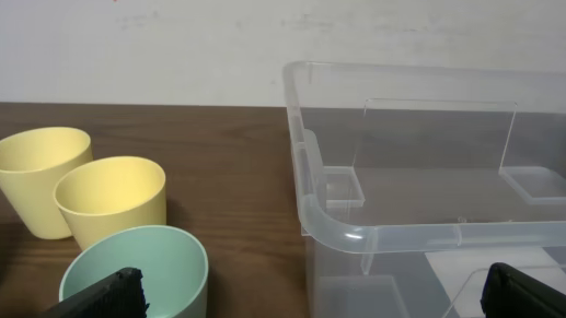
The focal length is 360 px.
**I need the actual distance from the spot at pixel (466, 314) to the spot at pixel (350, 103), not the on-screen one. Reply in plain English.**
The spot at pixel (466, 314) and the spot at pixel (350, 103) are 9.6 inches apart.

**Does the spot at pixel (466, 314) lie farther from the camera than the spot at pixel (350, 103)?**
No

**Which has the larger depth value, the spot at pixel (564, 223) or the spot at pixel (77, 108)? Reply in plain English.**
For the spot at pixel (564, 223) versus the spot at pixel (77, 108), the deeper object is the spot at pixel (77, 108).

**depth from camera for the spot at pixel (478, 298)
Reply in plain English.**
In this image, the depth of the spot at pixel (478, 298) is roughly 7.9 inches.

